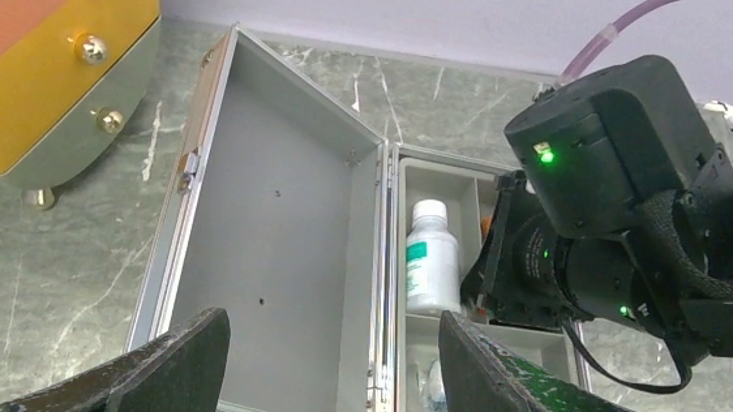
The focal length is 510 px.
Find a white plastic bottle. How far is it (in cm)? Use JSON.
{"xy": [431, 245], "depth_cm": 39.6}
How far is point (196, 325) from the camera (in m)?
0.126
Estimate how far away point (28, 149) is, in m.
0.380
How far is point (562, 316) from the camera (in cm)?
34.2
